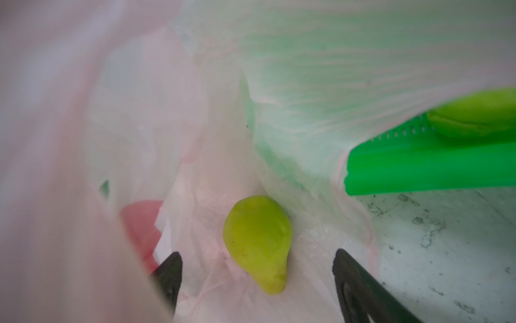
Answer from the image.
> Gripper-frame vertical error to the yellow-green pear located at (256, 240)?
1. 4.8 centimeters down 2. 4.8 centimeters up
1
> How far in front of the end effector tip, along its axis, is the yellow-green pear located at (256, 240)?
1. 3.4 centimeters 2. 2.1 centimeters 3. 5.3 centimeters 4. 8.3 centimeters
3
